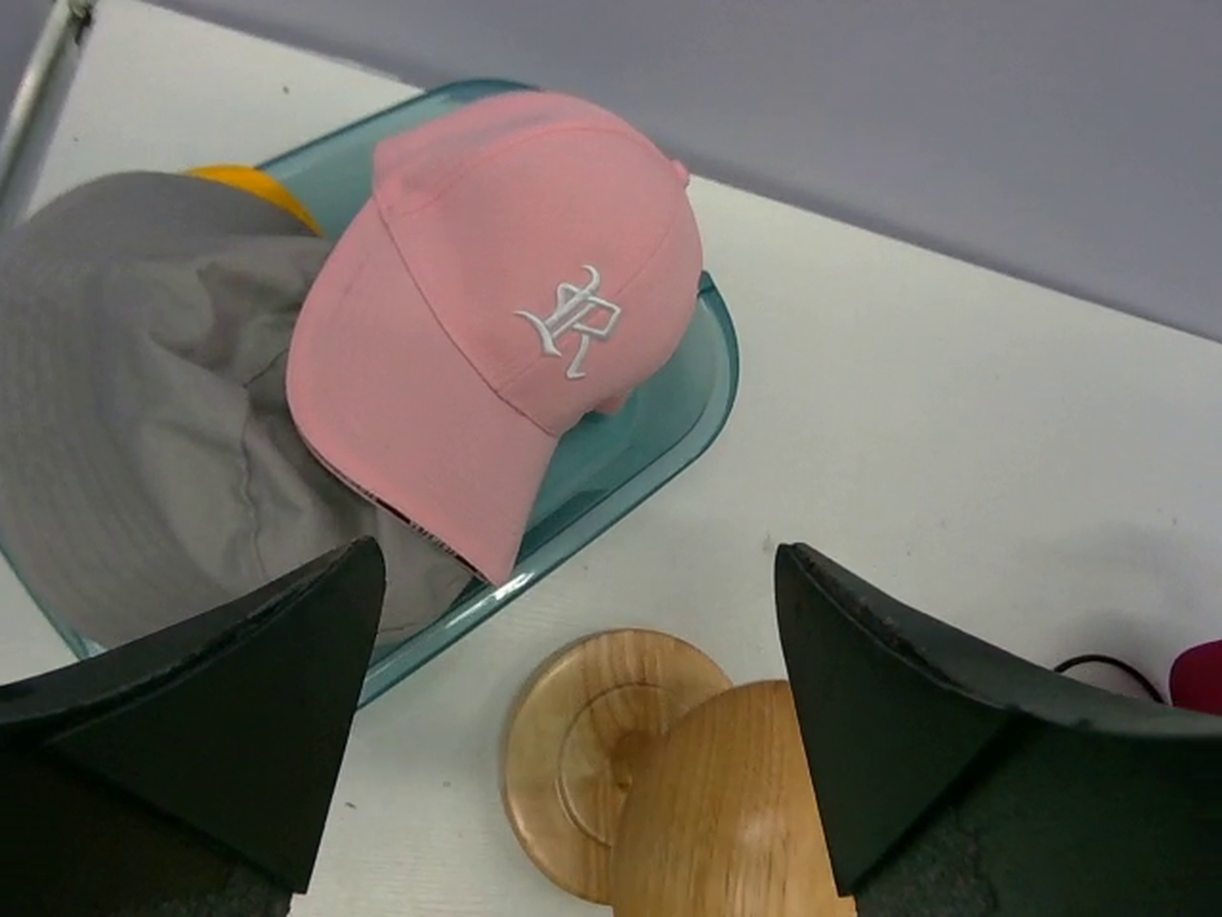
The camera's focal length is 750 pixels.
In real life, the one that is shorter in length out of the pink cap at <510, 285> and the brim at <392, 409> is the brim.
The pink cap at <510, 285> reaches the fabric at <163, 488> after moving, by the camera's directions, 11.6 cm to the left, 8.5 cm down and 5.6 cm back.
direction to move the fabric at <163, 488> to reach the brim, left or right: right
